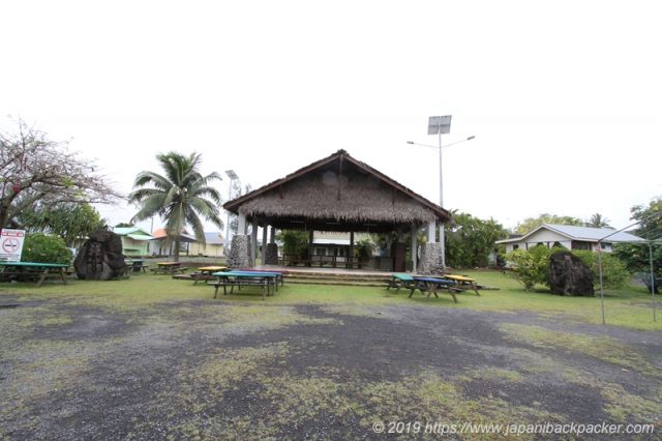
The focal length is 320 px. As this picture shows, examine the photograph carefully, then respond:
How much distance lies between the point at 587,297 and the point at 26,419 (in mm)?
14239

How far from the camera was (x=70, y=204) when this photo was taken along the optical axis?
1755 centimetres

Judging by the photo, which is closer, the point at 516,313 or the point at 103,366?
the point at 103,366

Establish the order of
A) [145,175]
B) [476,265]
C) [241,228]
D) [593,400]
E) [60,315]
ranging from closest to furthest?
[593,400]
[60,315]
[241,228]
[145,175]
[476,265]

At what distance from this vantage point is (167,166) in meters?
20.3

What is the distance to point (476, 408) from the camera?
2.68 metres

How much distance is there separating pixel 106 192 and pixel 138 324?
8.97 metres

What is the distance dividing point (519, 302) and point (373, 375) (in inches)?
311

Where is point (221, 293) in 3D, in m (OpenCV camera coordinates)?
(-3.07, 2.05, 8.98)

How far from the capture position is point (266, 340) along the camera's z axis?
4.45 m

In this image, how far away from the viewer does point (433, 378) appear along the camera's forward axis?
3305mm

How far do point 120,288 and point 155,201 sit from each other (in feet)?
36.6

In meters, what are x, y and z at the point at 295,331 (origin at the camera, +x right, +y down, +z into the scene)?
(-0.56, 1.73, 4.97)

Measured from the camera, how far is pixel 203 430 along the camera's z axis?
224 centimetres

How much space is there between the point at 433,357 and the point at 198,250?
53470mm

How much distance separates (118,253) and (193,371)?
11077 mm

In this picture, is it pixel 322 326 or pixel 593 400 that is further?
pixel 322 326

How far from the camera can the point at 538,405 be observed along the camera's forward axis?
9.10ft

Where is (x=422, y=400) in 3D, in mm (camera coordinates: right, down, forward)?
(800, 1568, 2787)

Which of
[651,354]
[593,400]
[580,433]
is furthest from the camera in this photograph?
[651,354]

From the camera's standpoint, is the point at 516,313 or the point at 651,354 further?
the point at 516,313

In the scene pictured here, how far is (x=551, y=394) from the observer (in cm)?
299

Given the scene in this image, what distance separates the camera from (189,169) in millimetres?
20734
